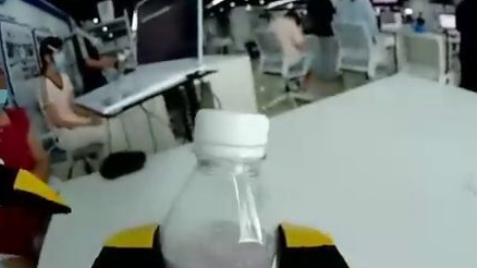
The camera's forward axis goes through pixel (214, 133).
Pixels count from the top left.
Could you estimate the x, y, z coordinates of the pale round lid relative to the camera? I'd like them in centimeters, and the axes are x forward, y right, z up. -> (9.0, 0.3, -0.3)
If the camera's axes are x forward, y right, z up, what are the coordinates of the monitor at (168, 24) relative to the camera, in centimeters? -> (55.6, -13.0, 26.8)
